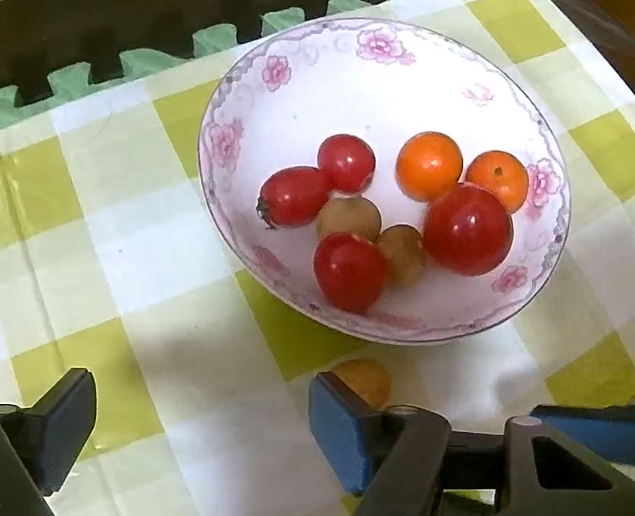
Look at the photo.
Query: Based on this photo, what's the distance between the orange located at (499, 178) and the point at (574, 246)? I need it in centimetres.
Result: 6.9
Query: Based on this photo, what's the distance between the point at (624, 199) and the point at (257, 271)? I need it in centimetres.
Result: 23.6
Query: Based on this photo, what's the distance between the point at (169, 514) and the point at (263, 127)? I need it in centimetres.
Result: 19.2
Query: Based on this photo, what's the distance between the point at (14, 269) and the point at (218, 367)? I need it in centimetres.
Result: 11.2
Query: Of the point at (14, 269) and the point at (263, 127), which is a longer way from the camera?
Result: point at (263, 127)
